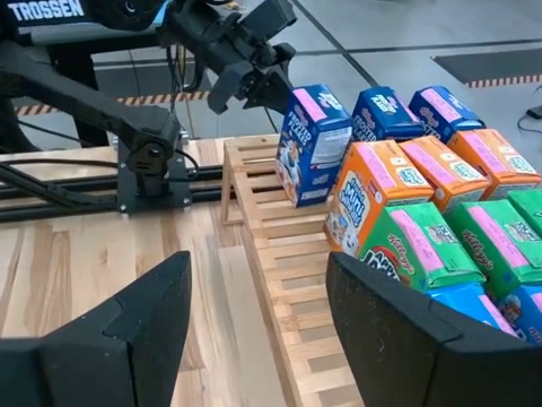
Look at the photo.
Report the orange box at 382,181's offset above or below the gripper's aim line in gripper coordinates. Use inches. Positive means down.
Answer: 1.2
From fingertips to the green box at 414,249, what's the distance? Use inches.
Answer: 7.4
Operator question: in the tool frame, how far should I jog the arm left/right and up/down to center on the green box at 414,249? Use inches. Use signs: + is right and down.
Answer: [4.7, 2.4]
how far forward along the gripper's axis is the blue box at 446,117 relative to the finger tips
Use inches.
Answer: 11.0
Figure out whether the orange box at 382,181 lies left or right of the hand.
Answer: right
